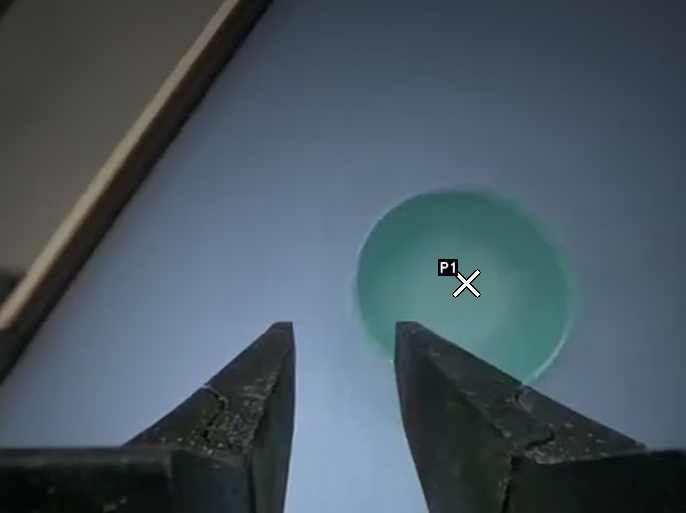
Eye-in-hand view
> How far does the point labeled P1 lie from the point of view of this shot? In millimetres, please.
425 mm.
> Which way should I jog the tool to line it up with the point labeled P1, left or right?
Right.
